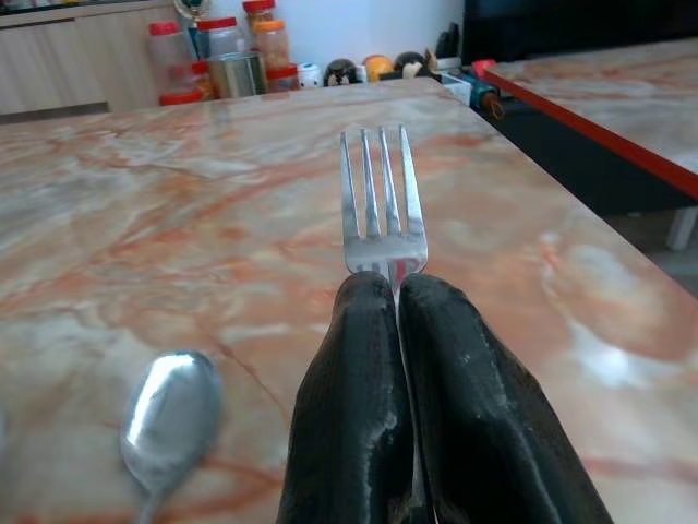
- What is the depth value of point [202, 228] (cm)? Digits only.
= 36.1
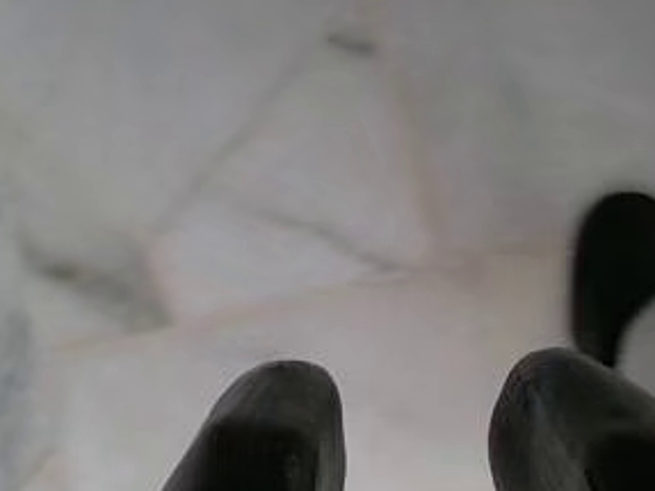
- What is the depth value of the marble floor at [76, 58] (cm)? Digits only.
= 67.7
